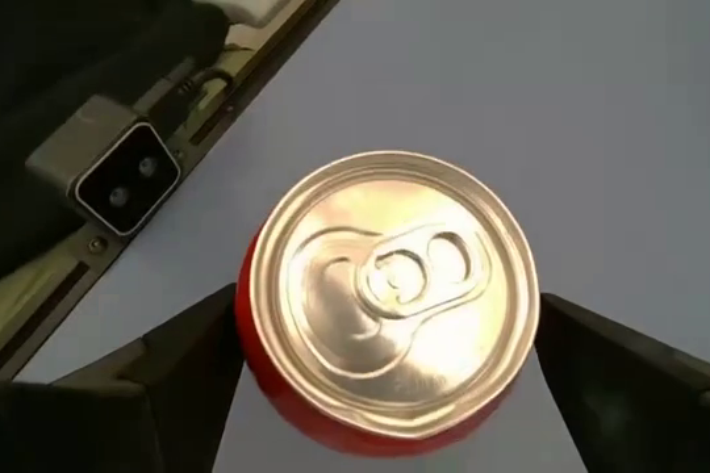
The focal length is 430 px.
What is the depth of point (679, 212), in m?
0.227
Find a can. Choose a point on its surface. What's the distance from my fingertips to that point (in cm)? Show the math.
Where the fingertips would meet: at (396, 312), depth: about 10.9 cm
Can: at (387, 302), depth: about 8.0 cm
Forward = object depth - fingertip depth = 8.0 - 10.9 = -2.9 cm
Right of the fingertips: about -0.5 cm
Down from the fingertips: about -0.7 cm
Straight-line distance = sqrt(forward^2 + right^2 + down^2) = sqrt((-2.9)^2 + (-0.5)^2 + (-0.7)^2) = 3.0 cm
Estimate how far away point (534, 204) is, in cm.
22.6
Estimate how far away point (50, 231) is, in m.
0.205
